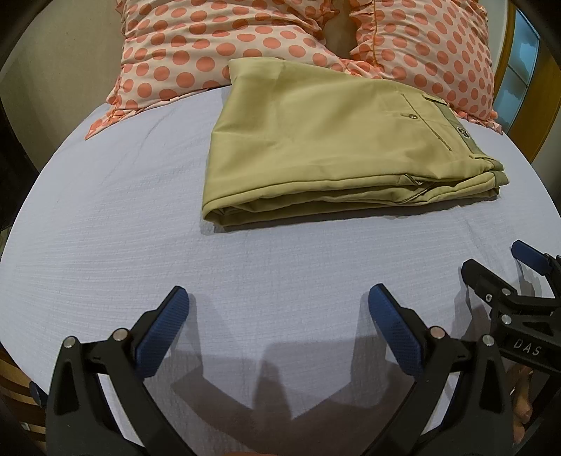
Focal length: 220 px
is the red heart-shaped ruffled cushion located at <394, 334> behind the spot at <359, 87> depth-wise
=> Red heart-shaped ruffled cushion not found.
What is the distance between the camera and the pale blue bedsheet located at <140, 228>? No need to be exact.
=> ~14 centimetres.
Camera-to-spot at <177, 227> range? No need to be exact.
=> ~14 centimetres.
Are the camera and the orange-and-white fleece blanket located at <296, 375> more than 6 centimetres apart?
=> No orange-and-white fleece blanket in view.
